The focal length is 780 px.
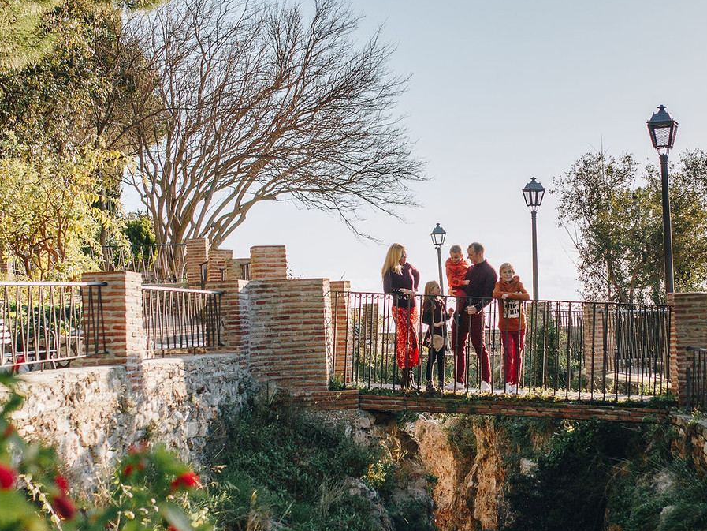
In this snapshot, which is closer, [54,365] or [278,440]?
[54,365]

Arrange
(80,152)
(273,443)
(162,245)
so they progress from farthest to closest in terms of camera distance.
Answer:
(162,245) → (80,152) → (273,443)

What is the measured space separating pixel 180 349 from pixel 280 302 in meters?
1.72

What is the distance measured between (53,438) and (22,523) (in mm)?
6082

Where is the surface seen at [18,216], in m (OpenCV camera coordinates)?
(-5.80, -0.83, 14.62)

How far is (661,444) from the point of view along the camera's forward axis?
1048 centimetres

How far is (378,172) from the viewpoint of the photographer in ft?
79.0

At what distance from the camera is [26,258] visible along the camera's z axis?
1479 centimetres

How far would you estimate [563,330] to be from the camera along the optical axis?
12.8 metres

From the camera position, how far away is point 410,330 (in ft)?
37.6

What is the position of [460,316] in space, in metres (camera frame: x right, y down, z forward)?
(1.59, 0.76, 11.25)

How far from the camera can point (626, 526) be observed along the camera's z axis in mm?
9820

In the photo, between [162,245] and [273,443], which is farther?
[162,245]

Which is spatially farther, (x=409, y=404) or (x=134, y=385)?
(x=409, y=404)

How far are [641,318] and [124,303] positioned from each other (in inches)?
281

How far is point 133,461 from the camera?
2.38 m

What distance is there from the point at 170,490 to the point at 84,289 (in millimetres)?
7134

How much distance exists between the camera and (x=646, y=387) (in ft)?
38.0

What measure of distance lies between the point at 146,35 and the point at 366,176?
748cm

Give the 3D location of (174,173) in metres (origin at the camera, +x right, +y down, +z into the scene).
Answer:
(-5.25, -2.72, 24.34)

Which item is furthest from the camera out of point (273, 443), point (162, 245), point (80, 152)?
point (162, 245)

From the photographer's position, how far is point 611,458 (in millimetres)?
11618

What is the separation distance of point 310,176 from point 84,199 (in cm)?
1018
